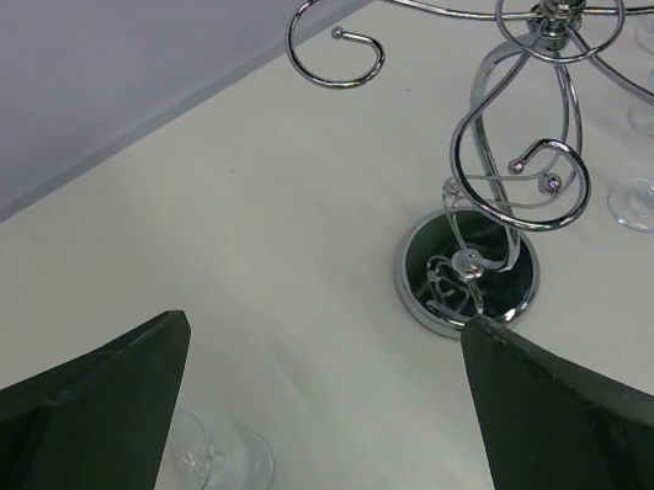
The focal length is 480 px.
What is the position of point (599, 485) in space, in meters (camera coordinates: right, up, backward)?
(0.043, -0.038, -0.074)

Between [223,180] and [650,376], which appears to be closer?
[650,376]

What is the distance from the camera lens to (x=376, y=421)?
46.0cm

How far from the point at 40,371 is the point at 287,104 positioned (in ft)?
1.43

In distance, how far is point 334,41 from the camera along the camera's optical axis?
0.69 m

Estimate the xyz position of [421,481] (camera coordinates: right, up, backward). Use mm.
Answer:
(87, -219, -434)

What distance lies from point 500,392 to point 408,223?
1.456 ft

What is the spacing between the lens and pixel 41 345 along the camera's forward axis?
52.0cm

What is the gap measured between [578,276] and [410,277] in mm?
179

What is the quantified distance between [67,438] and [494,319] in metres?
0.46

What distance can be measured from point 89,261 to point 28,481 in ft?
1.79

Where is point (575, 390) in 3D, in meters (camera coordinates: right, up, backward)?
(0.045, -0.026, -0.086)

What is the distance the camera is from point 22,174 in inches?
23.92

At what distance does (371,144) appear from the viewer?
0.60 meters

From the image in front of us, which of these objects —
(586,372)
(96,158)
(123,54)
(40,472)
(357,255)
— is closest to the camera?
(40,472)

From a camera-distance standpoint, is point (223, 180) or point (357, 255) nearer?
point (357, 255)

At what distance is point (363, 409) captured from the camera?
1.529 ft

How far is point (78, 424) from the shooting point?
83 mm

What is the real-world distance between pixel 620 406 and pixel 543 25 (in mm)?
209

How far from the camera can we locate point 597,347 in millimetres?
476

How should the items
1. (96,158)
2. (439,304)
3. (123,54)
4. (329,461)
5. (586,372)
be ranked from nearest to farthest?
1. (586,372)
2. (329,461)
3. (439,304)
4. (123,54)
5. (96,158)

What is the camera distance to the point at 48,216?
59.5 centimetres

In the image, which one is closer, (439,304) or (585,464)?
(585,464)
